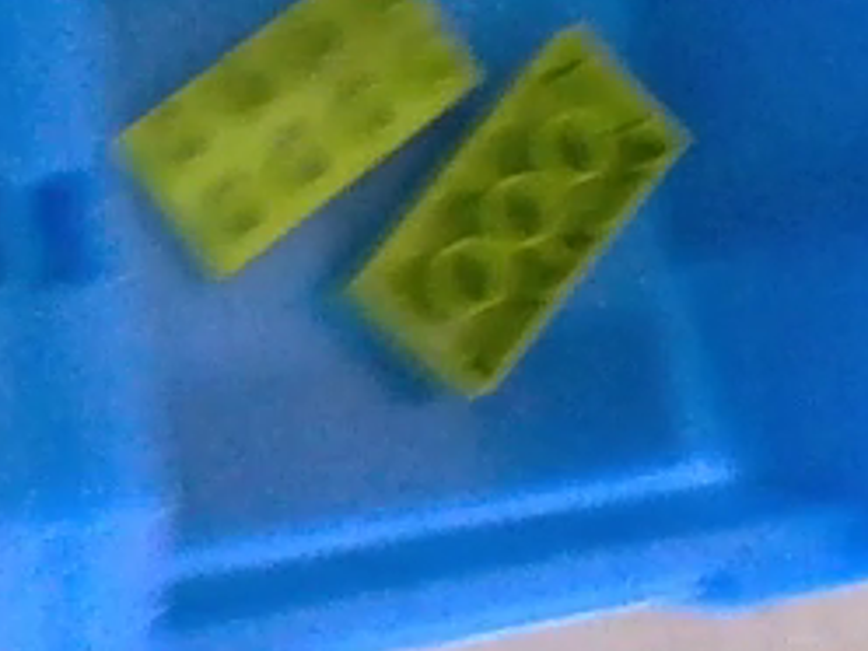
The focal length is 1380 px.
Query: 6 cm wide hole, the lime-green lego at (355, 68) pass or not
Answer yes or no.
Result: Yes
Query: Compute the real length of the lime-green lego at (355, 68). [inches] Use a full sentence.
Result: The object referred to as the lime-green lego at (355, 68) is roughly 2.5 in long.
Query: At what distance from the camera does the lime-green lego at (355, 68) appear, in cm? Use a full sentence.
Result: The range from the camera to the lime-green lego at (355, 68) is 25.3 cm.
